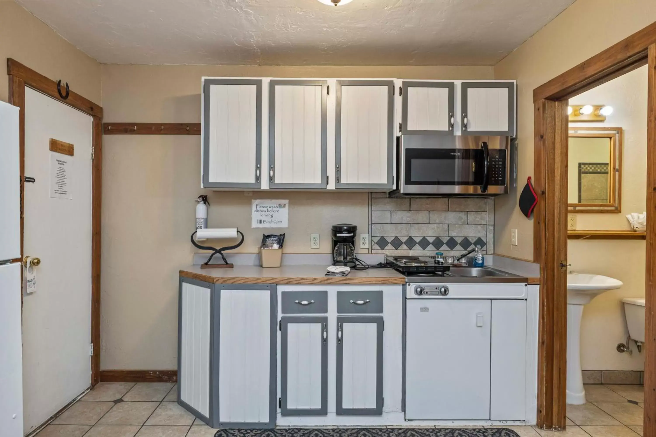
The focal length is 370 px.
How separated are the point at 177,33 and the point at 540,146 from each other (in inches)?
93.7

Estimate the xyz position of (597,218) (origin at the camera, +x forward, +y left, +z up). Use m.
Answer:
(2.89, -2.10, 0.00)

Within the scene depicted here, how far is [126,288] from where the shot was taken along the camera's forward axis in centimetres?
286

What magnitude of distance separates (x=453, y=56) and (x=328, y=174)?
1289 millimetres

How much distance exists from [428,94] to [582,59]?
2.85ft

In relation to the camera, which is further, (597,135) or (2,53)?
(597,135)

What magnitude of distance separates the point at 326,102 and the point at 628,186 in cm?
242

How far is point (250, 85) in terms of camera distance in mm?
2492

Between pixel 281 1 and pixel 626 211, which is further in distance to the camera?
pixel 626 211

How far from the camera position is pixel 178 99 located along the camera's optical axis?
2861mm

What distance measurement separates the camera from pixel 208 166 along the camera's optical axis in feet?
8.18

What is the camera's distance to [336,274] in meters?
2.31

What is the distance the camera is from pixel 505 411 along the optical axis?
2.26 meters

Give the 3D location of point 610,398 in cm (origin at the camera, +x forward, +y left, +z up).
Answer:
(263, -200, -128)

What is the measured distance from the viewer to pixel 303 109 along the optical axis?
2.50 metres

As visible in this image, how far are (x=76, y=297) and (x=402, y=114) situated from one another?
2.55 metres

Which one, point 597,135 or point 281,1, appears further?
point 597,135

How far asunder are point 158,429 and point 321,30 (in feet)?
8.65

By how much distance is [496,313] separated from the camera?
226 centimetres

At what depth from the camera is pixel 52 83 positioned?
90.5 inches

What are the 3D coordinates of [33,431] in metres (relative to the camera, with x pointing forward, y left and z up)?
(2.18, 1.73, -1.25)
